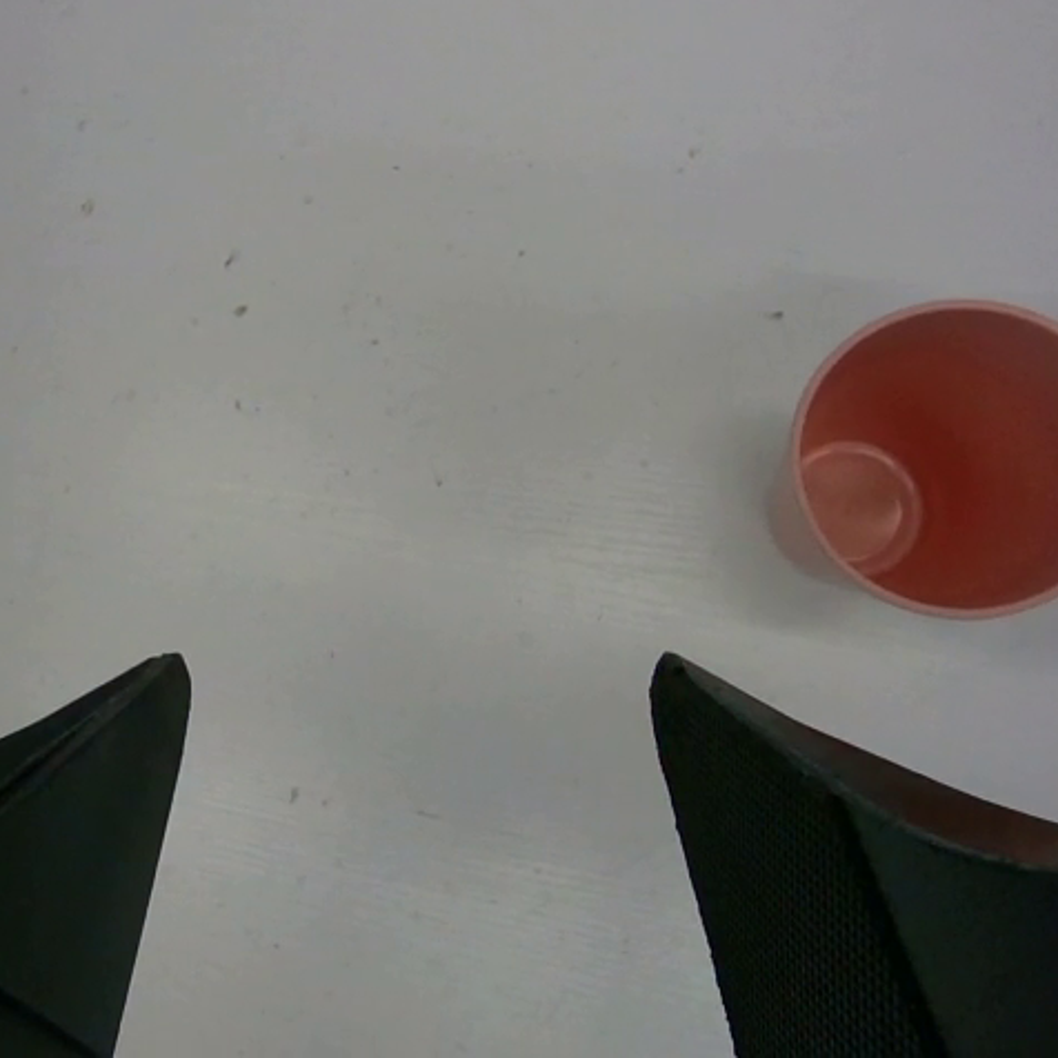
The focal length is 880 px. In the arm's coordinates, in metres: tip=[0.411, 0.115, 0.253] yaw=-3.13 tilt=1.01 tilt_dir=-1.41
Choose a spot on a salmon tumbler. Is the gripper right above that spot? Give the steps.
Salmon tumbler: at (950, 463)
Where the gripper would land: (548, 639)
Error right in the image ≈ 0.154 m
Error up in the image ≈ 0.064 m
Image right, in the arm's axes = (cos(yaw), sin(yaw)) = (cos(-3.13), sin(-3.13)) = (-1.000, -0.012)
Image up, in the arm's axes = (-sin(yaw), cos(yaw)) = (0.012, -1.000)
Move = error right × image right + error up × image up = 0.154 × (-1.000, -0.012) + 0.064 × (0.012, -1.000) = (-0.153, -0.066) m
New position = tip + move = (0.411, 0.115) + (-0.153, -0.066) = (0.258, 0.049) m
Length of the move = √((-0.153)² + (-0.066)²) = 0.167 m
Lined up (within 0.02 m)? 0.167 ≥ 0.02, so no
